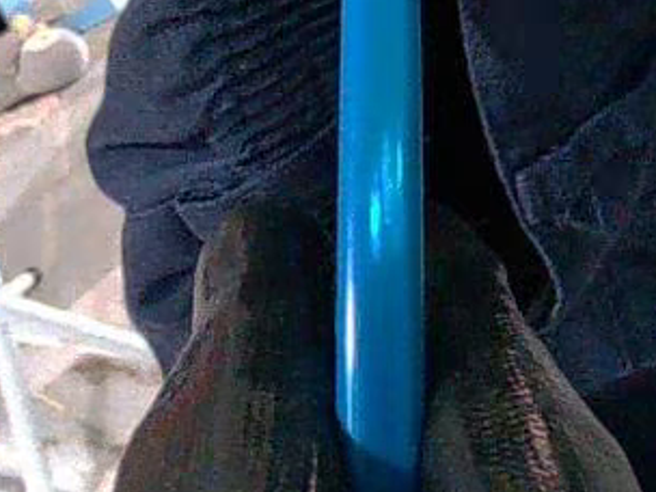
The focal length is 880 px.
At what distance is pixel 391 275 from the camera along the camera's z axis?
0.222 feet

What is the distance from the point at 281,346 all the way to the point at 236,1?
0.217 feet

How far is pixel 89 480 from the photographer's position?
1046 mm

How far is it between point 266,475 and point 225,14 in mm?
79

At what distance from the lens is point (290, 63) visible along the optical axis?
4.92 inches

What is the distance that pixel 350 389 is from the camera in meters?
0.066

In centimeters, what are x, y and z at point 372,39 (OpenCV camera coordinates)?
(0.4, -1.8, 7.6)

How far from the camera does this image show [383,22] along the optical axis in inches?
3.02

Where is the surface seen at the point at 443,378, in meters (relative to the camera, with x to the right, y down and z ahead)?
(0.009, 0.010, 0.069)

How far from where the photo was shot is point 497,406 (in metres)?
0.066

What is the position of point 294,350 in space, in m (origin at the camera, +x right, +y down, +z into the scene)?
(-0.003, 0.008, 0.070)

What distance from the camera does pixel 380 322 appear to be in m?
0.067

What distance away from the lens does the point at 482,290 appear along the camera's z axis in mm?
77

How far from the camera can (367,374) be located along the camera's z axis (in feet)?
0.218

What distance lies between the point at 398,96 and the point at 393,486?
0.102 ft

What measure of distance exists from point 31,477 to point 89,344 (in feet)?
0.433
